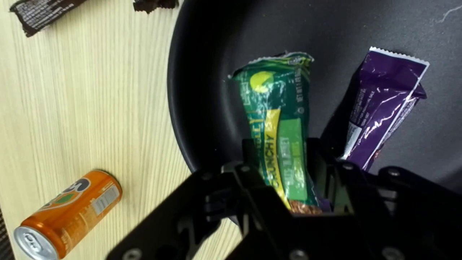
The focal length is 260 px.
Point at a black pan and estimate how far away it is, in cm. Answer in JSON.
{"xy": [231, 31], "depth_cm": 22.2}
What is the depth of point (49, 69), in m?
0.30
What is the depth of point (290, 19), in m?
0.21
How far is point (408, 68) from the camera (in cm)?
18.6
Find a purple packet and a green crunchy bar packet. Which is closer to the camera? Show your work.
Purple packet: pixel (392, 71), depth ≈ 18.7 cm
Green crunchy bar packet: pixel (273, 78), depth ≈ 13.8 cm
Comparison: 13.8 < 18.7
Closer: green crunchy bar packet
